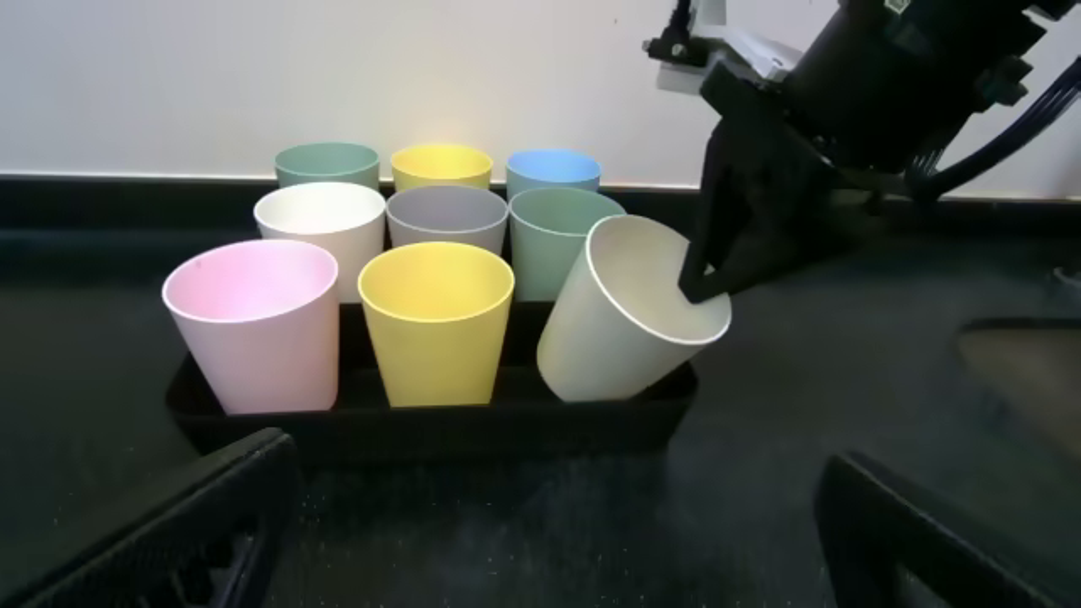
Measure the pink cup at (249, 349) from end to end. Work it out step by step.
Real size ~ 8.8 cm
Opposite edges: (249, 242), (249, 412)
Size in the image = 412 - 242 = 170 px
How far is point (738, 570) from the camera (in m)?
0.242
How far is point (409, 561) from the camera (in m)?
0.236
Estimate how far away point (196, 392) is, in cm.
27.6
